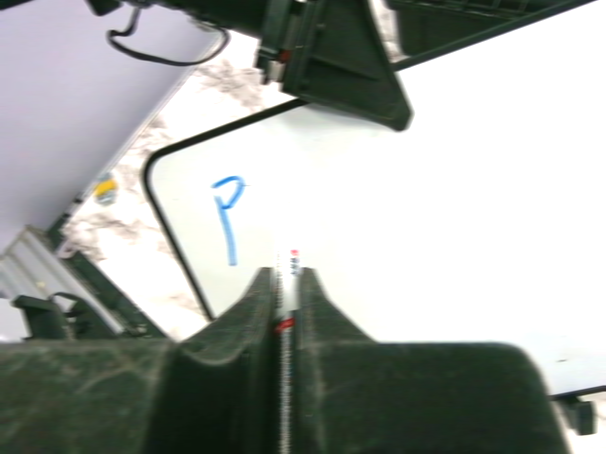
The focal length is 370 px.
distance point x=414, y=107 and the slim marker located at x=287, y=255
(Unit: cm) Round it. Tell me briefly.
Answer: Roughly 15cm.
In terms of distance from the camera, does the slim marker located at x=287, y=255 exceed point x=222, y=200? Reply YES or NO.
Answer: NO
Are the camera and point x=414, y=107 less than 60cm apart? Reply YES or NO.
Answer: YES
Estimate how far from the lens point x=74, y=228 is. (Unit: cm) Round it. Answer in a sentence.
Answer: I'd estimate 57cm.
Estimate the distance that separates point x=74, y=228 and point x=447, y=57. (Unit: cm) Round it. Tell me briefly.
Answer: Roughly 57cm.
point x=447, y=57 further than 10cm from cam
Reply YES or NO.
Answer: YES
